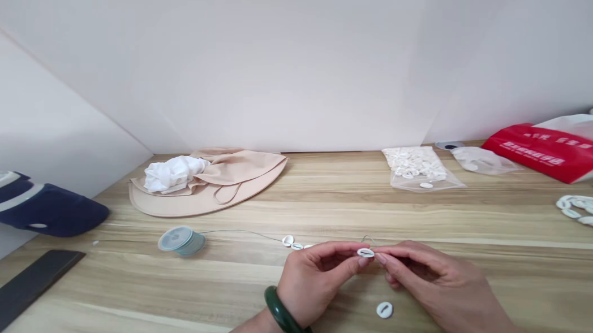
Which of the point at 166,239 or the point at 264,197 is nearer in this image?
the point at 166,239

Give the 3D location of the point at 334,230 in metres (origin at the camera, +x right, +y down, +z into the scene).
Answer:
(0.061, 0.136, 0.273)

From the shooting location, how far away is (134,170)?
0.535m

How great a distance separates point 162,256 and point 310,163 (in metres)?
0.361

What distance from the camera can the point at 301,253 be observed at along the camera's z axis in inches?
7.35

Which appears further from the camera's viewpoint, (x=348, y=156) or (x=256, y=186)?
(x=348, y=156)

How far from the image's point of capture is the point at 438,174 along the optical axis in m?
0.335

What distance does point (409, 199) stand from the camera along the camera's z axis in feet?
1.000

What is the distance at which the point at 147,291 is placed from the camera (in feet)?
0.765

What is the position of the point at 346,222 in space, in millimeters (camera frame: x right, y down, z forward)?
(82, 124, 283)

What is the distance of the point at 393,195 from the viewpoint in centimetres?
31.9

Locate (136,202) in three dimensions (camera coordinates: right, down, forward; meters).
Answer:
(-0.366, 0.109, 0.409)

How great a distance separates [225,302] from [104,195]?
1.603 ft

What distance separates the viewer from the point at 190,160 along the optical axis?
0.449m

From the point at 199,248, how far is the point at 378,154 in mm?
444

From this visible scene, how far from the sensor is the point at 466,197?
11.50 inches

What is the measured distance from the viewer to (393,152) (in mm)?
395

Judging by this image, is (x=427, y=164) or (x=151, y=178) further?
(x=151, y=178)

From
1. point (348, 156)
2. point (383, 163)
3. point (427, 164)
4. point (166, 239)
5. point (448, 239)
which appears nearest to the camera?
point (448, 239)

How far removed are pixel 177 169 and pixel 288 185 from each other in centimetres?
25.8

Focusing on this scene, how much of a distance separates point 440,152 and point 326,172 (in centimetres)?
27.0

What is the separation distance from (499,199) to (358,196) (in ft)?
0.736

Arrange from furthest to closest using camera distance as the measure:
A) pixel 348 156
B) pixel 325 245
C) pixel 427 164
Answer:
pixel 348 156, pixel 427 164, pixel 325 245
